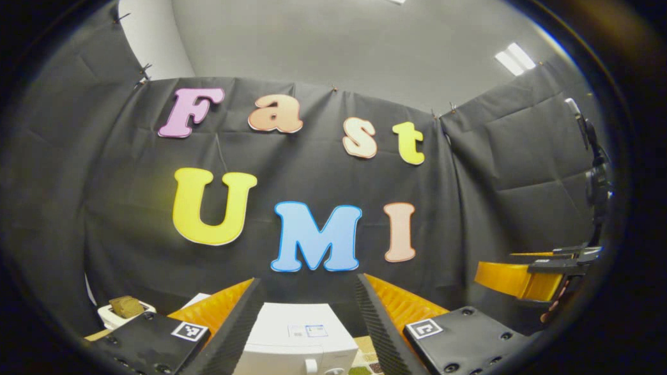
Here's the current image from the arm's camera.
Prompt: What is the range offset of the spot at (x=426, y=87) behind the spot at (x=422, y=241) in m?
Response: 1.20

